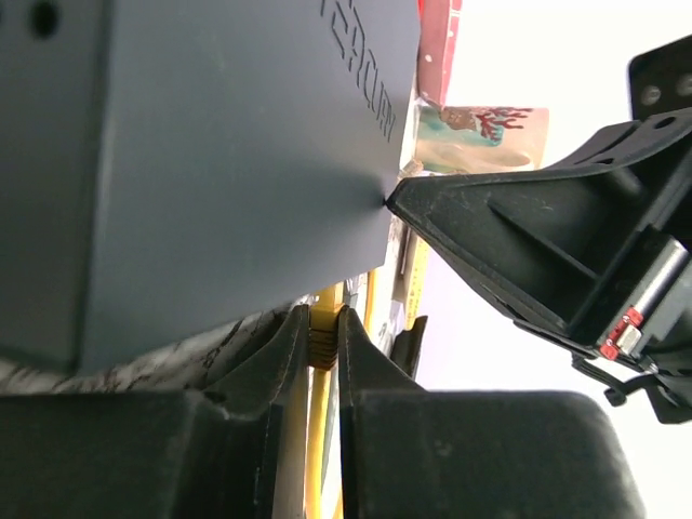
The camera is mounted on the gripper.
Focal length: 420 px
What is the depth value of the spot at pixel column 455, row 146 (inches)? I'd say 18 in.
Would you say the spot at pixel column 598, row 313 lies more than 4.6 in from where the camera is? yes
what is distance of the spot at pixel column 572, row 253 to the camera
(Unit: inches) The camera is 6 in from the spot at pixel column 572, row 253.
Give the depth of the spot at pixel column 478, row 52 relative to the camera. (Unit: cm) 65 cm from the camera.
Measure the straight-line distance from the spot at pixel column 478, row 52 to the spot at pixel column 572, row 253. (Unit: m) They're about 0.60 m apart.
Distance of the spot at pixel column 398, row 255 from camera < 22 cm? no
